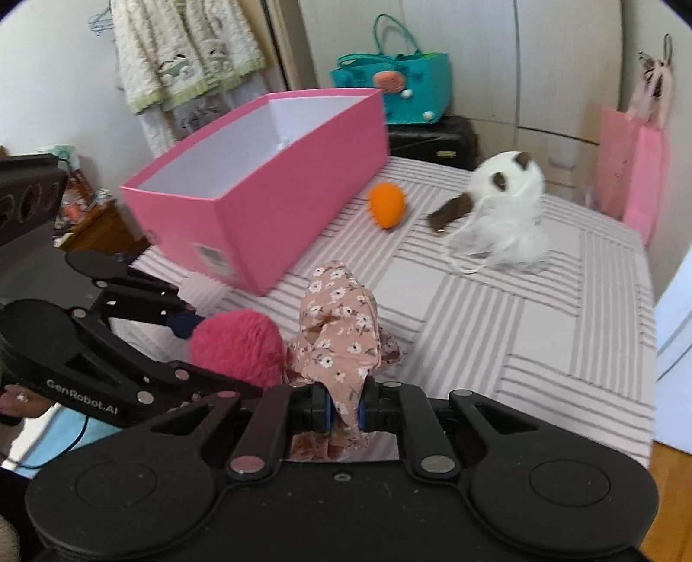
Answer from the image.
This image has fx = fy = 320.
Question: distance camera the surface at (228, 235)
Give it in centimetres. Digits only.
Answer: 23.4

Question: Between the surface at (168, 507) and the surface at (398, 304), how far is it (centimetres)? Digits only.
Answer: 23.6

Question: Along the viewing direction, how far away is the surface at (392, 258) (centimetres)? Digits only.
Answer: 29.9

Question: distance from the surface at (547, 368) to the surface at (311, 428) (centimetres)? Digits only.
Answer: 19.3

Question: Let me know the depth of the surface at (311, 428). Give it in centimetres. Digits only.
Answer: 9.5

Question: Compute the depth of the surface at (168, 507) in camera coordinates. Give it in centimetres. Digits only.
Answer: 4.0

